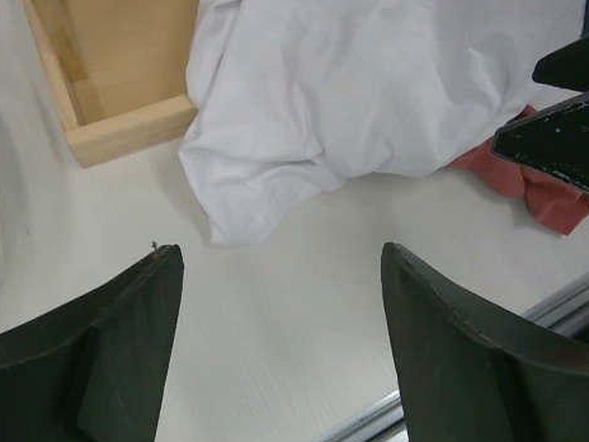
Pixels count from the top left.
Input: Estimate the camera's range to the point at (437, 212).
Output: 19.8 inches
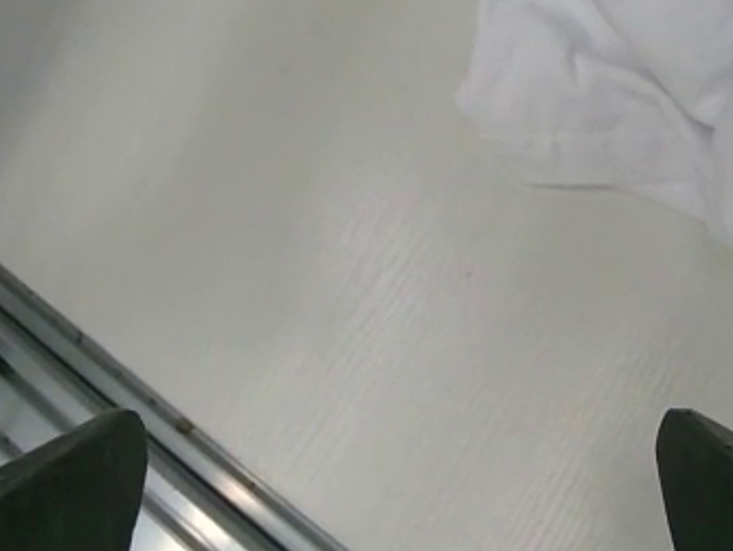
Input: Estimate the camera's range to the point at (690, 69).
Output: 11.0 inches
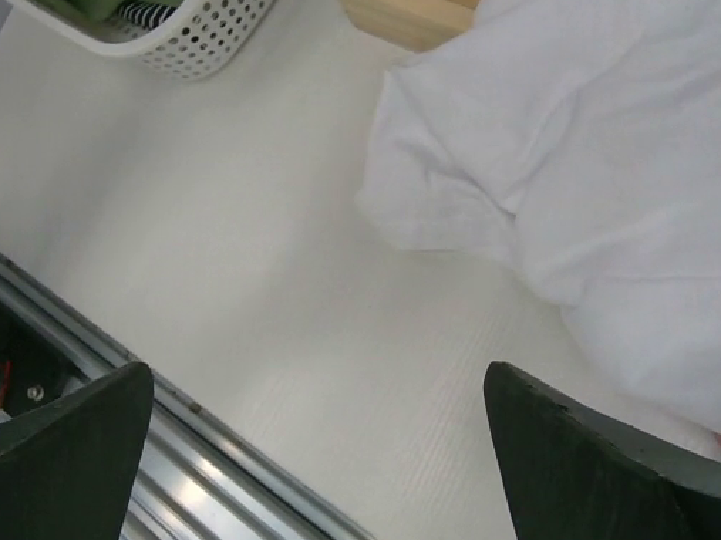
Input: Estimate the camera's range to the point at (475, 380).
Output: 13.8 inches
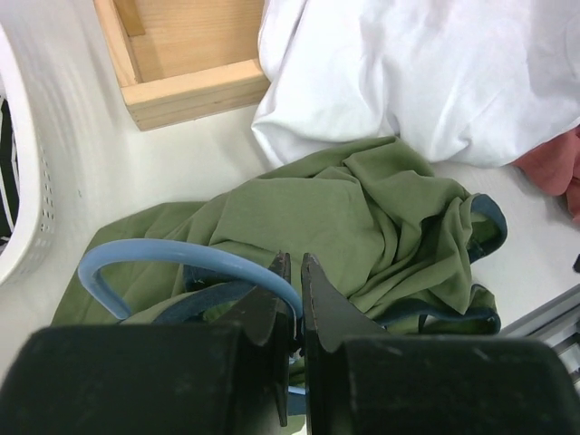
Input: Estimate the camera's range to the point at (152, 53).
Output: 13.3 inches
